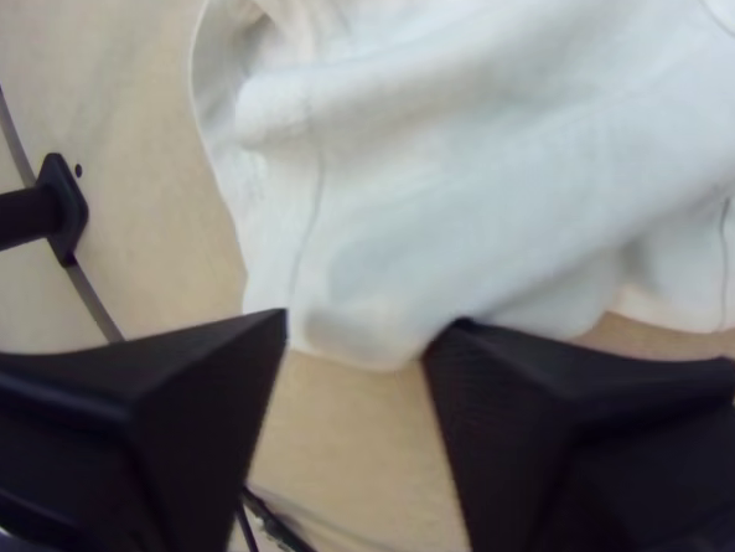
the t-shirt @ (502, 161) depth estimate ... 88 mm
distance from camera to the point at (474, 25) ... 80 mm
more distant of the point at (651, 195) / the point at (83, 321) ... the point at (83, 321)
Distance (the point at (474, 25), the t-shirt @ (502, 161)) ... 32 mm
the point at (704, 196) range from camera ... 75 mm
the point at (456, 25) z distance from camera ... 82 mm
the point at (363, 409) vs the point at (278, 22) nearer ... the point at (278, 22)
